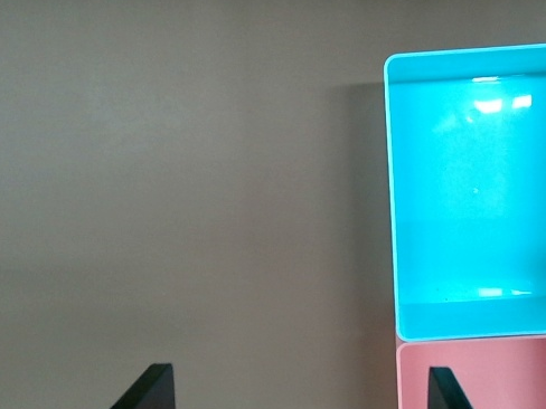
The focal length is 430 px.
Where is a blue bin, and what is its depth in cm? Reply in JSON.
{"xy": [501, 131], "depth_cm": 56.5}
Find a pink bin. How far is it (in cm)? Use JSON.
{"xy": [538, 382], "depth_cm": 60.1}
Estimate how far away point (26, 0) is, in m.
0.560
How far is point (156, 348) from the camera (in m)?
0.613
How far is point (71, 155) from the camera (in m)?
0.584
